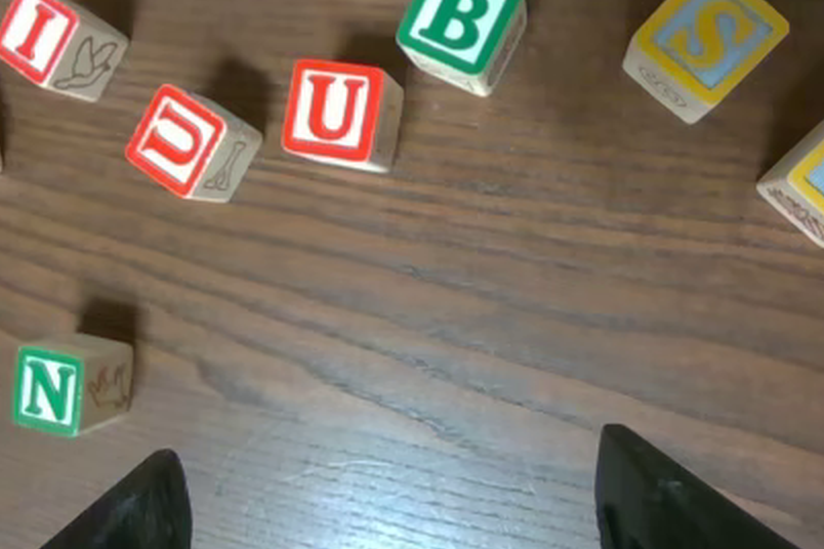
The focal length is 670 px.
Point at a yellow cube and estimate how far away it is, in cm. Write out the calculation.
Location: (714, 29)
Opposite edges: (664, 4), (741, 81)
Size in pixels = sqrt((741 - 664)^2 + (81 - 4)^2) = 109 px
Real size: about 3.0 cm
Depth = focal length * real size / size in pixels = 670 * 3.0 / 109 = 18.4 cm
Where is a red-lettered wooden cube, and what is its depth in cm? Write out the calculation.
Location: (195, 146)
Opposite edges: (142, 119), (242, 175)
Size in pixels = sqrt((242 - 142)^2 + (175 - 119)^2) = 115 px
Real size: about 3.9 cm
Depth = focal length * real size / size in pixels = 670 * 3.9 / 115 = 22.7 cm
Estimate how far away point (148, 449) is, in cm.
26.5
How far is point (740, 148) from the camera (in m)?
0.21
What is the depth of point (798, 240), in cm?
20.3
